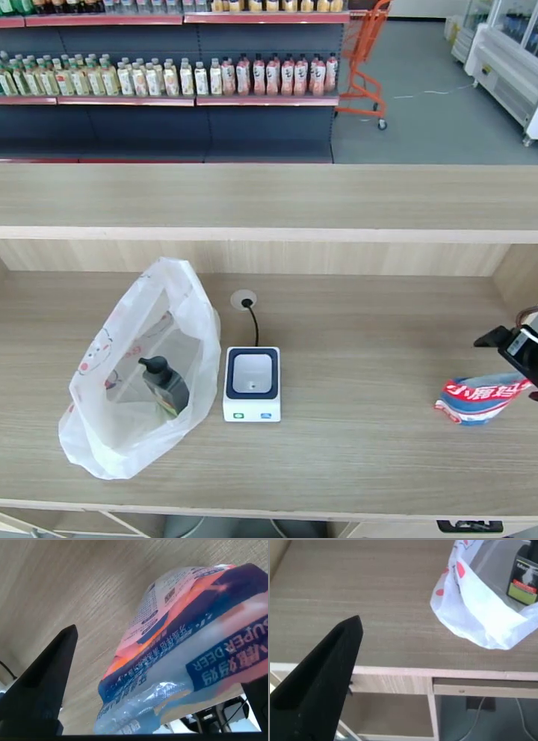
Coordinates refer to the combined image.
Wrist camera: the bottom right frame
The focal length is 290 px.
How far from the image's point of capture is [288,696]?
91 millimetres

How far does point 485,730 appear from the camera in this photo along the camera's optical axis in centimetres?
104.7

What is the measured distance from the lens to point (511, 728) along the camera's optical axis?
40.88 inches

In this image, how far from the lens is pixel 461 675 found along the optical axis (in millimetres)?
449

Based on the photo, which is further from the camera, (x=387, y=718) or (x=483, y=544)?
(x=387, y=718)

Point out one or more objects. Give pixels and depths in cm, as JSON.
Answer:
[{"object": "shopping bag", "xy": [490, 604], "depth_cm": 39.3}]

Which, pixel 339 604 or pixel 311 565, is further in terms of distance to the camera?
pixel 311 565

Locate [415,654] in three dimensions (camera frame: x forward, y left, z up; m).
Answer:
(0.461, -0.016, -0.022)

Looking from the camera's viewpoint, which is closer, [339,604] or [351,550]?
[339,604]

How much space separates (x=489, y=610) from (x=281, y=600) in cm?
36.7

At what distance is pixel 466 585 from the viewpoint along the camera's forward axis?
418 millimetres

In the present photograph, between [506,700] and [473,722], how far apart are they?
16.4cm

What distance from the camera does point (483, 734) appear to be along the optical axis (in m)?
1.040

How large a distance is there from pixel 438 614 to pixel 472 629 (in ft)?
0.195

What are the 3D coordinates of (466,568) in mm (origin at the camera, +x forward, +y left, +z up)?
(405, -86, 101)

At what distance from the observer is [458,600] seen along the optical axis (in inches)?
17.59

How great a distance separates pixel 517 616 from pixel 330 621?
30.6 centimetres

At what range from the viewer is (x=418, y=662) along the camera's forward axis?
0.453 meters
